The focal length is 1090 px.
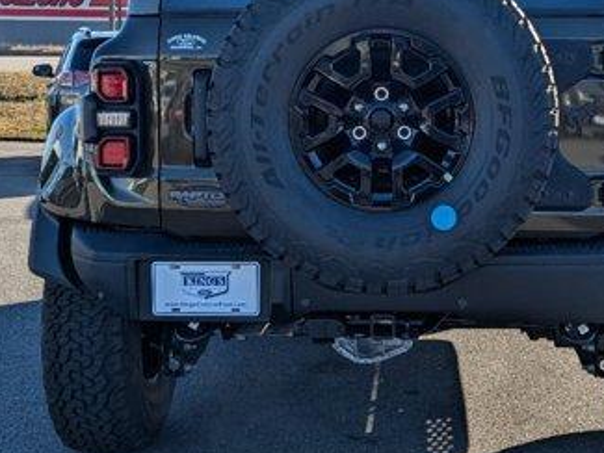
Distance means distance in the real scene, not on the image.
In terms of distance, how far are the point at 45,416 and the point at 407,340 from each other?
1.59 m

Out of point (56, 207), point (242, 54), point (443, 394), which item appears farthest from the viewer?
point (443, 394)

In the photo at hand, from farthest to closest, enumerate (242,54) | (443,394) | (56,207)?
(443,394) → (56,207) → (242,54)

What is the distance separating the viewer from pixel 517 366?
4.78 m

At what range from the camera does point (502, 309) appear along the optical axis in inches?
121

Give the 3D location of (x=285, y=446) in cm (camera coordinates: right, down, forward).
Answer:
(-6, 78, 394)

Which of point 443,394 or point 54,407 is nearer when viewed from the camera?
point 54,407

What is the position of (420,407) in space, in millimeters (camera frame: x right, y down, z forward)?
(469, 711, 4309)

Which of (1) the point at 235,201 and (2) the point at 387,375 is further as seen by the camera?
(2) the point at 387,375

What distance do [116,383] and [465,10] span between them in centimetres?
173

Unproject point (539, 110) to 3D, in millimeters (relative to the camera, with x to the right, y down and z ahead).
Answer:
(615, -299, 2763)

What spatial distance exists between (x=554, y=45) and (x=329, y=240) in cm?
90

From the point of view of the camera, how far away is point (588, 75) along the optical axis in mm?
3078

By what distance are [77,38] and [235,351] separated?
707 centimetres

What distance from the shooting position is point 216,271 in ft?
10.3

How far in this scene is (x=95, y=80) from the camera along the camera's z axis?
10.6 ft

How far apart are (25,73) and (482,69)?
2609cm

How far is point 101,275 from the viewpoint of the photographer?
324 cm

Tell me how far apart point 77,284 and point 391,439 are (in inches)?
51.6

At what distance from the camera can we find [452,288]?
306 centimetres

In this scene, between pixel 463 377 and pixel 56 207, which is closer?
pixel 56 207

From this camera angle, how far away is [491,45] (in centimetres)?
276

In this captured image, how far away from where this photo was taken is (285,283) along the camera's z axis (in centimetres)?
313
